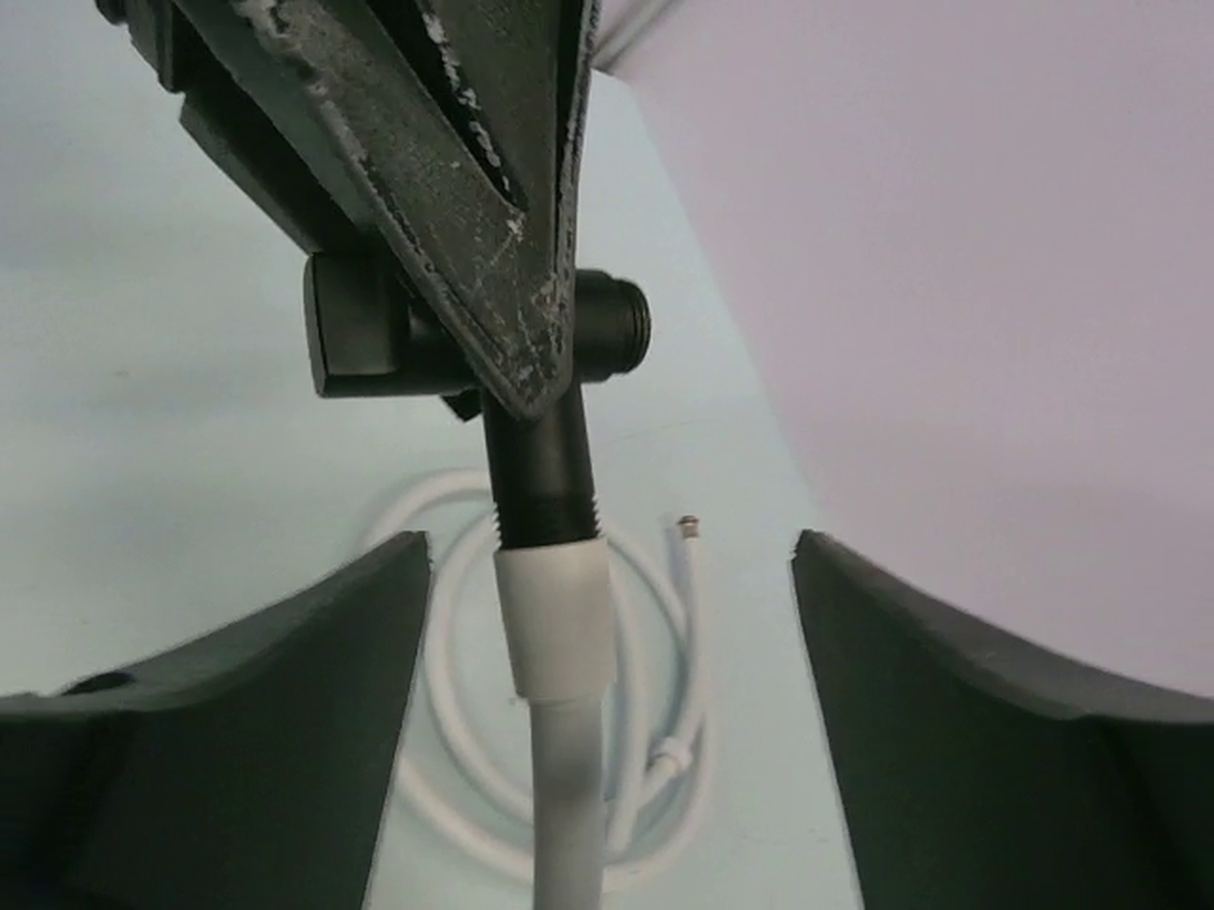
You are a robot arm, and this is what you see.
What's nearer the camera in this picture, the white end fitting or the white hose @ x=647, y=768? the white end fitting
Would the white end fitting go between two walls 0.4 in apart? no
How far is it from the white end fitting @ x=554, y=588 over to the white hose @ x=647, y=768? (in inches) 15 in
